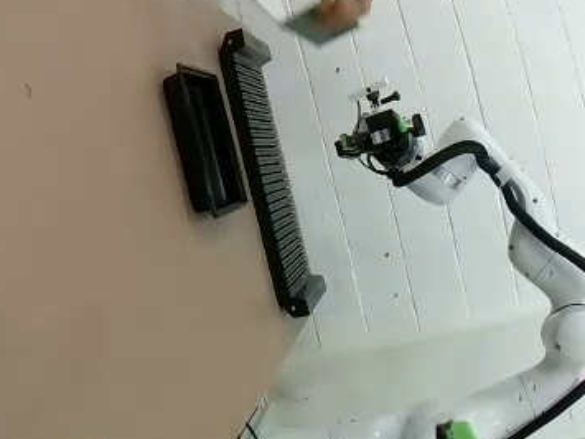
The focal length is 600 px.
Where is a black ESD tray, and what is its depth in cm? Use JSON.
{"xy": [183, 83], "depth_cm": 65.5}
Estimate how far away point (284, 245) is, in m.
0.993
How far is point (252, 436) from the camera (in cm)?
105.2
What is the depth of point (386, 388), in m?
2.125
